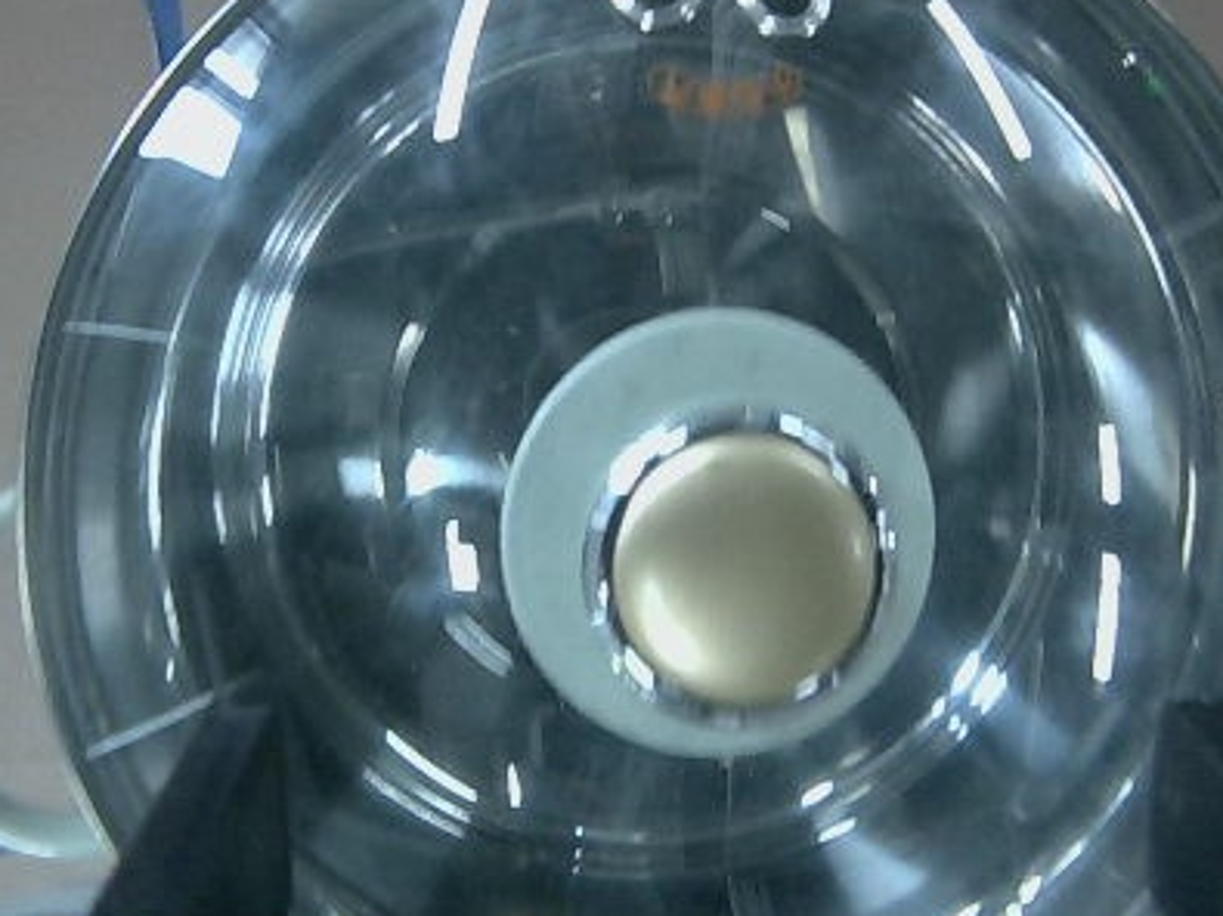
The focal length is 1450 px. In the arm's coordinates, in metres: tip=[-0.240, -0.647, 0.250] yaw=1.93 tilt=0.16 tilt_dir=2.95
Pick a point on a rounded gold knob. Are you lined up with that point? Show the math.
Rounded gold knob: at (747, 558)
Going straight down, the gripper lands at: (674, 656)
Error right in the picture ≈ 0.011 m
Error up in the picture ≈ 0.014 m
Picture right, in the arm's axes = (cos(yaw), sin(yaw)) = (cos(1.93), sin(1.93)) = (-0.352, 0.936)
Picture up, in the arm's axes = (-sin(yaw), cos(yaw)) = (-0.936, -0.352)
Move = error right · picture right + error up · picture up = 0.011 · (-0.352, 0.936) + 0.014 · (-0.936, -0.352) = (-0.017, 0.005) m
New position = tip + move = (-0.240, -0.647) + (-0.017, 0.005) = (-0.257, -0.642) m
Length of the move = √((-0.017)² + 0.005²) = 0.018 m
Lined up (within 0.02 m)? 0.018 < 0.02, so yes
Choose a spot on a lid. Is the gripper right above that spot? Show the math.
Lid: at (685, 335)
Going straight down, the gripper lands at: (674, 656)
Error right in the picture ≈ 0.003 m
Error up in the picture ≈ 0.045 m
Picture right, in the arm's axes = (cos(yaw), sin(yaw)) = (cos(1.93), sin(1.93)) = (-0.352, 0.936)
Picture up, in the arm's axes = (-sin(yaw), cos(yaw)) = (-0.936, -0.352)
Move = error right · picture right + error up · picture up = 0.003 · (-0.352, 0.936) + 0.045 · (-0.936, -0.352) = (-0.043, -0.013) m
New position = tip + move = (-0.240, -0.647) + (-0.043, -0.013) = (-0.283, -0.660) m
Length of the move = √((-0.043)² + (-0.013)²) = 0.045 m
Lined up (within 0.02 m)? 0.045 ≥ 0.02, so no
